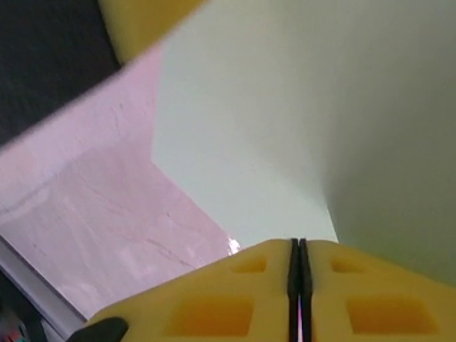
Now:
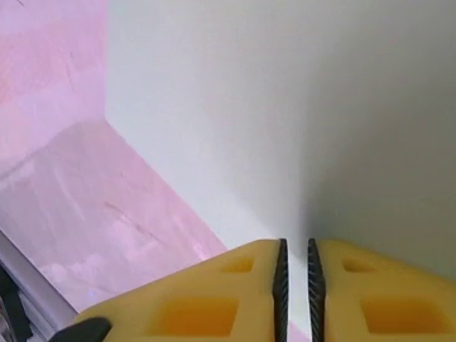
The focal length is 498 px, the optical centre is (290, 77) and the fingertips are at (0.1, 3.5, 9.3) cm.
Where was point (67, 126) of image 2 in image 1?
[88, 151]
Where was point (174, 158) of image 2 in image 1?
[207, 185]
